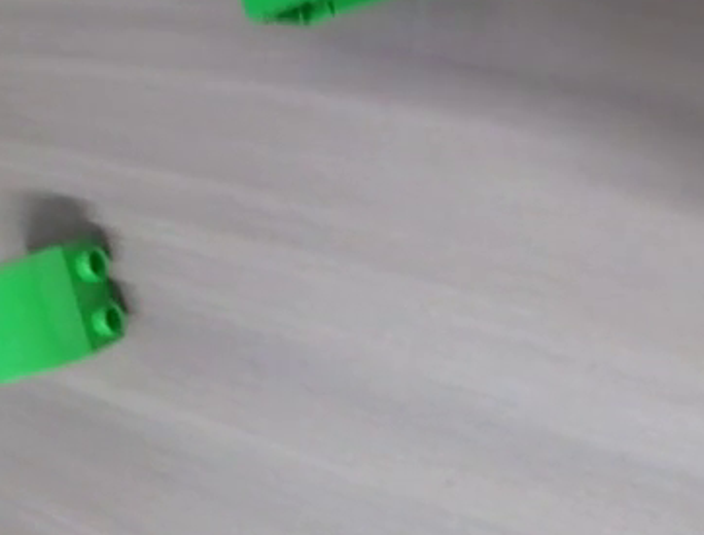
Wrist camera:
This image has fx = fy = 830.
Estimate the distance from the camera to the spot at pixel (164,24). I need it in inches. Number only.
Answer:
7.9
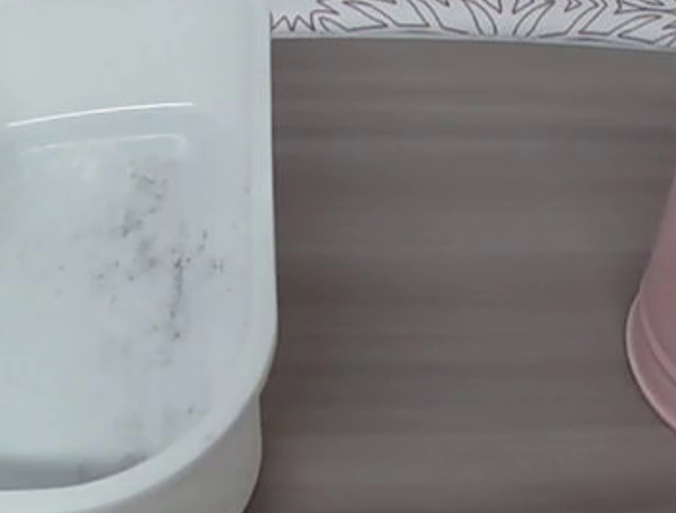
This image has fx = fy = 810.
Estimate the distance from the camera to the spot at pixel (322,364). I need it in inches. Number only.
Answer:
9.9
